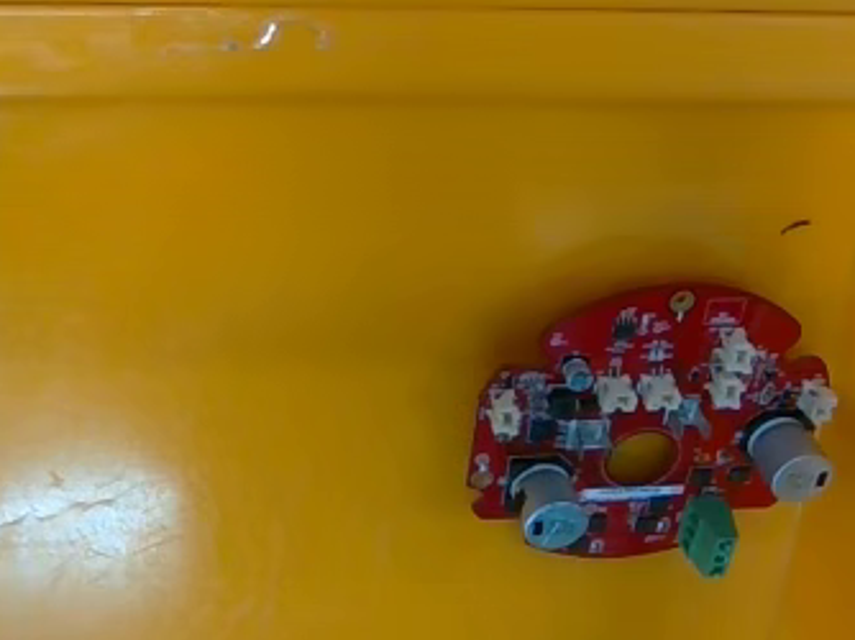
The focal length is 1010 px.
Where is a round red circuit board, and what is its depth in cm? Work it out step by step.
Pixel: (695, 369)
Endpoints: (477, 490), (791, 358)
Size in the image = √((791 - 477)² + (490 - 358)²) = 341 px
True size ≈ 8.7 cm
Distance from the camera = focal length × true size / size in the image = 1010 × 8.7 / 341 = 25.8 cm
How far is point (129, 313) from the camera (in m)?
0.246
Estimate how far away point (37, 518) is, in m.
0.266
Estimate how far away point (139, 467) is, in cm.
26.3
